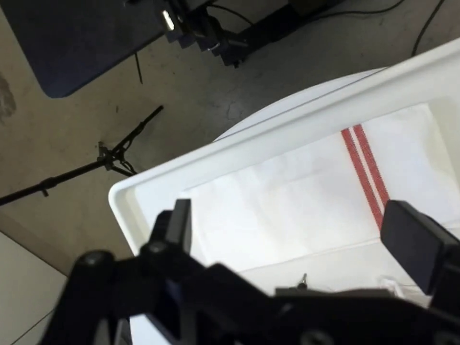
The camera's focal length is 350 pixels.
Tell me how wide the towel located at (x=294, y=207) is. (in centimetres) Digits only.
15
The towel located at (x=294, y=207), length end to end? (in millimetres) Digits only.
354
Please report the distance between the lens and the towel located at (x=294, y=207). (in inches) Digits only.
19
